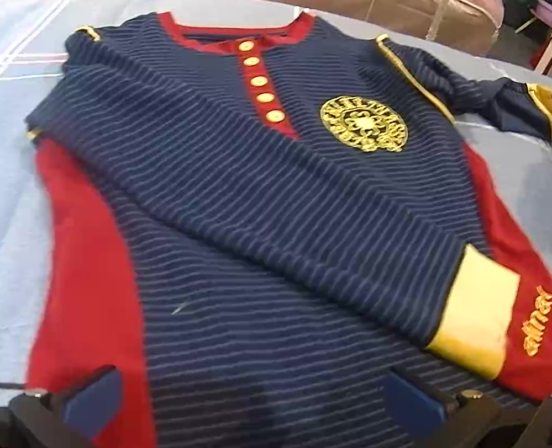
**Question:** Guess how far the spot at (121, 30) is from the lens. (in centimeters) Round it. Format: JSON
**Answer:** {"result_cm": 35}

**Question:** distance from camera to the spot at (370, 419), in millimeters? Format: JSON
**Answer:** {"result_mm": 181}

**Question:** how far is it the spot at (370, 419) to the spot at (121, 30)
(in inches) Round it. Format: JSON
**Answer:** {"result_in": 15}

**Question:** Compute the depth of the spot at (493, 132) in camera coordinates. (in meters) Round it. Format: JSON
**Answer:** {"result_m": 0.40}

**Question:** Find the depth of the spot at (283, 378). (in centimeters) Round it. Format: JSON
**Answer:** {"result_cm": 19}

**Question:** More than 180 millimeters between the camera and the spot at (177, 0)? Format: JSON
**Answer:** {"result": true}

